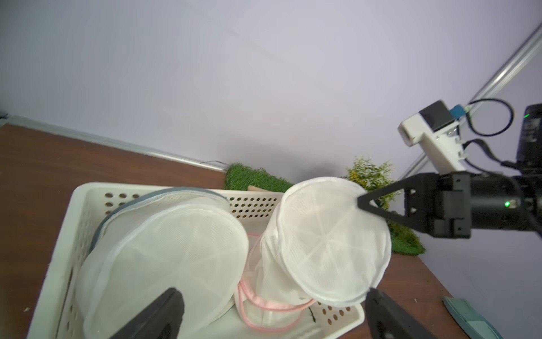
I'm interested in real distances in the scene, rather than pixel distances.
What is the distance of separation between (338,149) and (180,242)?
0.561 m

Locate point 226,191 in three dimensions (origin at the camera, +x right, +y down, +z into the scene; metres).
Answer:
(-0.081, 0.013, 0.347)

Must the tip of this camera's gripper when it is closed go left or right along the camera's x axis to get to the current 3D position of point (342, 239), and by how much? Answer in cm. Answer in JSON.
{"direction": "right", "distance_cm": 9.4}

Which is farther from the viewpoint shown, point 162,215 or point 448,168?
point 448,168

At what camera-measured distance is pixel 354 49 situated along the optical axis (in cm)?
45.3

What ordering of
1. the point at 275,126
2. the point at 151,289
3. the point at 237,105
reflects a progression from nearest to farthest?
the point at 151,289, the point at 237,105, the point at 275,126

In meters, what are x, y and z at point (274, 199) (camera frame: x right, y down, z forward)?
(0.007, 0.033, 0.425)

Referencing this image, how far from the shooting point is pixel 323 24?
0.410m

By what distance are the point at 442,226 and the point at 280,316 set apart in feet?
0.796

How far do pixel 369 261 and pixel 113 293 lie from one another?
0.273m

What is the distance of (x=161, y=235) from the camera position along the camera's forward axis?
181mm

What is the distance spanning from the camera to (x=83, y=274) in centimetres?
16.6

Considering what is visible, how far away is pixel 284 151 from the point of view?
593mm

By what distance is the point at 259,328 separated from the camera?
26.9 centimetres

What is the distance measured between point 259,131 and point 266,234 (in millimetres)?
345

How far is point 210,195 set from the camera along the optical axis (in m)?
0.303

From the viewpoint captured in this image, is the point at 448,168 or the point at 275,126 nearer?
the point at 448,168

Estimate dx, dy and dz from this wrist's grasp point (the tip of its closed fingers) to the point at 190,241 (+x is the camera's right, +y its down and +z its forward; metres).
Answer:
(-0.086, 0.006, 0.105)

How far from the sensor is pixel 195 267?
210mm

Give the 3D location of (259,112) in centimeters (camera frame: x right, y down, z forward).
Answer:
(-3.1, -17.7, 50.2)

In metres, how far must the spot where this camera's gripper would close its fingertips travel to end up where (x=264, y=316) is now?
0.231

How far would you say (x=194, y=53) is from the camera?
1.293ft

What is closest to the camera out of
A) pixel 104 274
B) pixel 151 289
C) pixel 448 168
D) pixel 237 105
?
pixel 104 274

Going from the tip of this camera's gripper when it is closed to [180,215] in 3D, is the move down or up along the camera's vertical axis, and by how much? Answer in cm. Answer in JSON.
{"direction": "up", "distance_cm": 2.1}

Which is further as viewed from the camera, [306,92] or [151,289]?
[306,92]

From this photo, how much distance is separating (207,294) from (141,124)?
0.411m

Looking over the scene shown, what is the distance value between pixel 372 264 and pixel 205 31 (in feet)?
1.566
